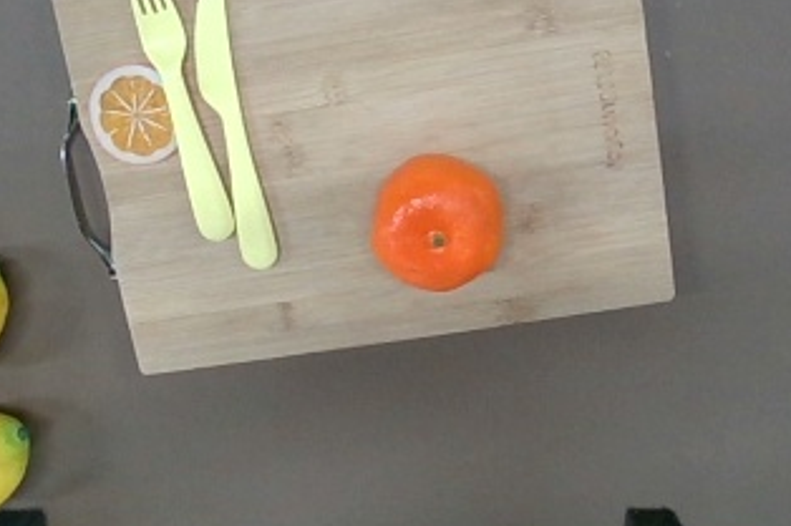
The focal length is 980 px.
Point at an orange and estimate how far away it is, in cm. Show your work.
Location: (439, 212)
Opposite edges: (437, 154), (437, 290)
Size in pixels = 290 - 154 = 136 px
Physical size ~ 7.4 cm
Depth = focal length * physical size / size in pixels = 980 * 7.4 / 136 = 53.3 cm
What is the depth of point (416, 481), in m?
0.62
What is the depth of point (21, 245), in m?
0.59
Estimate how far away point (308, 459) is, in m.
0.62
